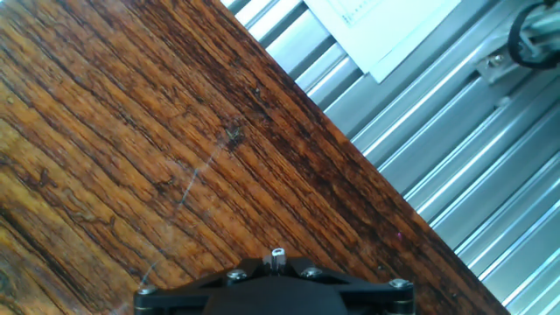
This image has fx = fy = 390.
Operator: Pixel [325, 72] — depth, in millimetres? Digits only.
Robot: 369
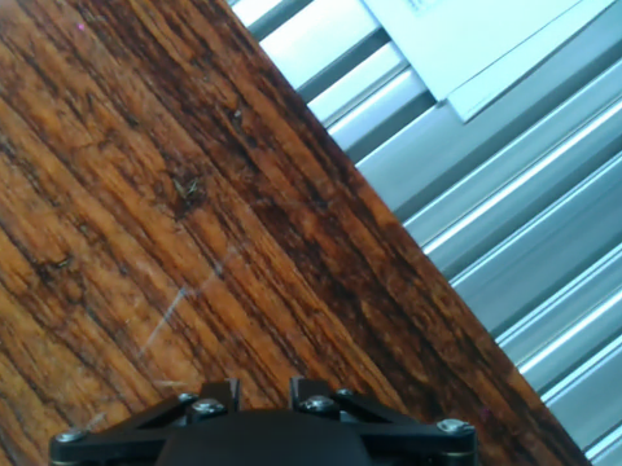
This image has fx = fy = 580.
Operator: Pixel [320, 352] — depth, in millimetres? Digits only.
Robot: 304
